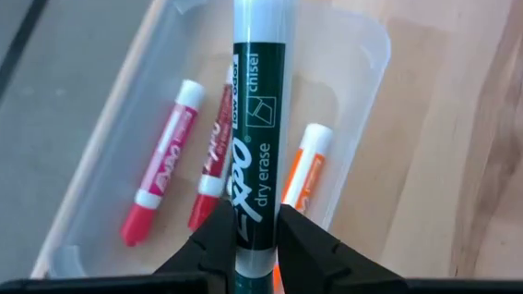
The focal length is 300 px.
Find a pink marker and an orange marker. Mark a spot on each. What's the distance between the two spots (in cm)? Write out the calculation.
Pink marker: pixel (181, 120), depth ≈ 21.4 cm
Orange marker: pixel (310, 156), depth ≈ 20.2 cm
Difference in the image plane ≈ 9.3 cm
Depth difference = 21.4 − 20.2 = 1.2 cm
Total distance = √(difference in the image plane² + depth difference²) = √(9.3² + 1.2²) = 9.4 cm
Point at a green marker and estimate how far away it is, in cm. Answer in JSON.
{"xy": [263, 12], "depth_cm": 7.7}
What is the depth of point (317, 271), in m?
0.064
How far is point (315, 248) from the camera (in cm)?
7.1
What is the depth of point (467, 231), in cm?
19.4
